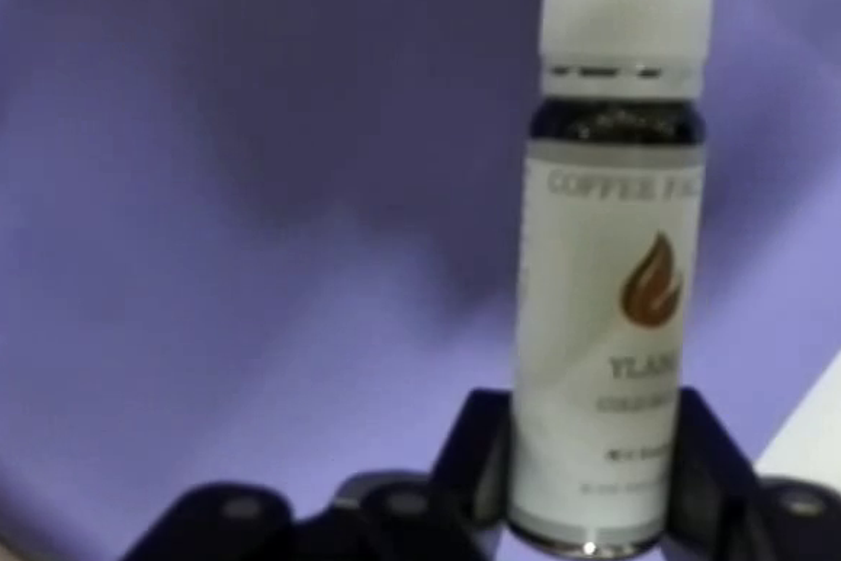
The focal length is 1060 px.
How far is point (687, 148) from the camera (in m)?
0.139
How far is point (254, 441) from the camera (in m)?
0.211
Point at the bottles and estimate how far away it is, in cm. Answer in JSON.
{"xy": [607, 305], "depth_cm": 14.2}
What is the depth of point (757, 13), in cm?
19.4
